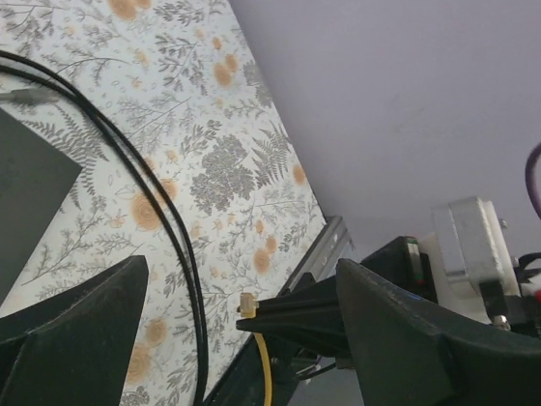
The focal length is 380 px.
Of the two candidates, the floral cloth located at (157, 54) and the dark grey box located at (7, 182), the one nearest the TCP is the dark grey box.
